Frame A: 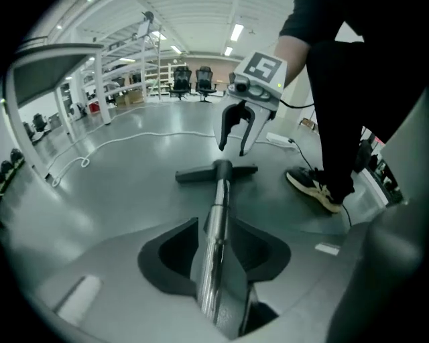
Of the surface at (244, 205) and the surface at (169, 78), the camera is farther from the surface at (169, 78).
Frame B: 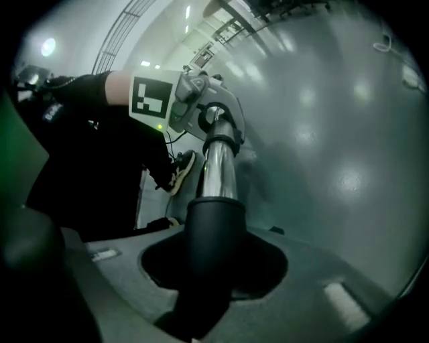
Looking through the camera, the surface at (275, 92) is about 12.2 inches away.
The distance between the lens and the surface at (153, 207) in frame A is 9.7 inches.
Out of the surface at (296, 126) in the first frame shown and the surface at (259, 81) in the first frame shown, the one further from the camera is the surface at (296, 126) in the first frame shown.
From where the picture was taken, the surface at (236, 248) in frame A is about 3.2 inches away.
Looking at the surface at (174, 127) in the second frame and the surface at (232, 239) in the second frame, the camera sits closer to the surface at (232, 239) in the second frame.
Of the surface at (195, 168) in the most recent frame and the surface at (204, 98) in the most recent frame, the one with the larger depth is the surface at (195, 168) in the most recent frame.
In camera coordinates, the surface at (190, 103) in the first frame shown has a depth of 51.1 inches.
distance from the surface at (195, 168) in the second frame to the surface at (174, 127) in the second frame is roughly 15.2 inches
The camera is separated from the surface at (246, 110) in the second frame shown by 15.7 inches.
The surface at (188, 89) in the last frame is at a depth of 4.4 inches.
